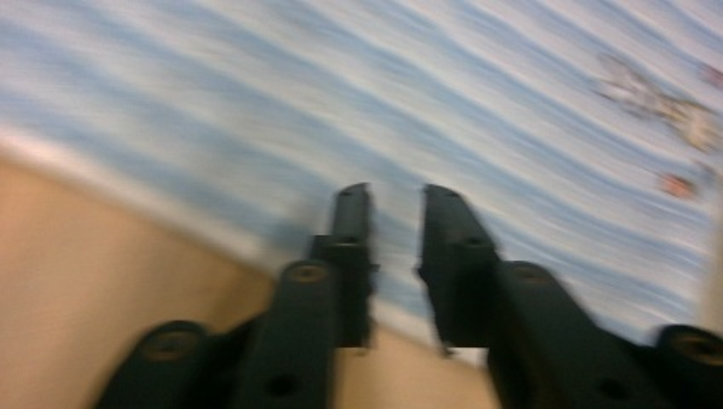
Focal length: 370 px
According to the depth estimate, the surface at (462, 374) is 14 cm from the camera.
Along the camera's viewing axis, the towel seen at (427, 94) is 15 cm out.
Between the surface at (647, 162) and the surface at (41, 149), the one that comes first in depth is the surface at (41, 149).
